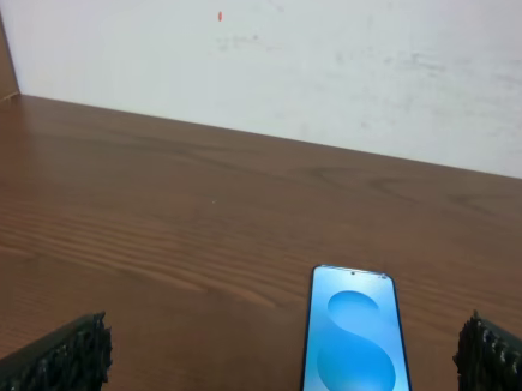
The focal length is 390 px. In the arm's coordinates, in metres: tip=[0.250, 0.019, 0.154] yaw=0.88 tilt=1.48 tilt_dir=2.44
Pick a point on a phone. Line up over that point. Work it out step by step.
Phone: pixel (354, 380)
Spot straight below the gripper: below the image
Offset right in the image ≈ 0.065 m
Offset up in the image ≈ 0.098 m
Image right, in the arm's axes = (cos(yaw), sin(yaw)) = (cos(0.88), sin(0.88)) = (0.637, 0.771)
Image up, in the arm's axes = (-sin(yaw), cos(yaw)) = (-0.771, 0.637)
Move = offset right · image right + offset up · image up = 0.065 · (0.637, 0.771) + 0.098 · (-0.771, 0.637) = (-0.034, 0.113) m
Goal = tip + move = (0.250, 0.019) + (-0.034, 0.113) = (0.216, 0.132) m
Distance to move = √((-0.034)² + 0.113²) = 0.118 m
Lined up before the move (within 0.02 m)? 0.118 ≥ 0.02, so no
